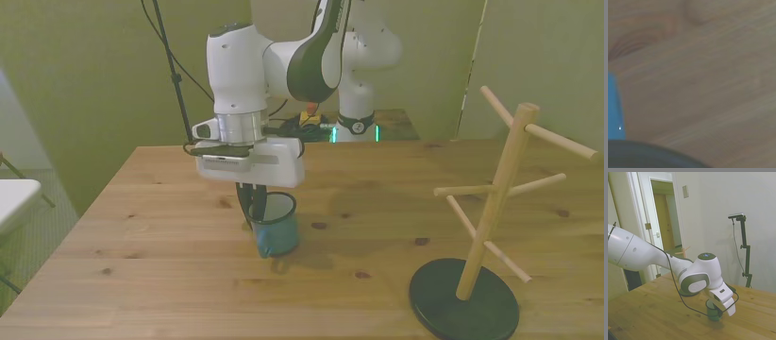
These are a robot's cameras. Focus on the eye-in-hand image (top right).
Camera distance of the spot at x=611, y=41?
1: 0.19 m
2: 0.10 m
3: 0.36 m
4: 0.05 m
1
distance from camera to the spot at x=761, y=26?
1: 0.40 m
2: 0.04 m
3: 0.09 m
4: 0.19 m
4
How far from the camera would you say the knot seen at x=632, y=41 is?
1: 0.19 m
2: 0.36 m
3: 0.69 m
1
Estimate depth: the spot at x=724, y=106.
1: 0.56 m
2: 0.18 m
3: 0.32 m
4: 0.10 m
2
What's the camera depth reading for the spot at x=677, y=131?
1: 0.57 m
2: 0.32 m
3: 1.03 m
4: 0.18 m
4
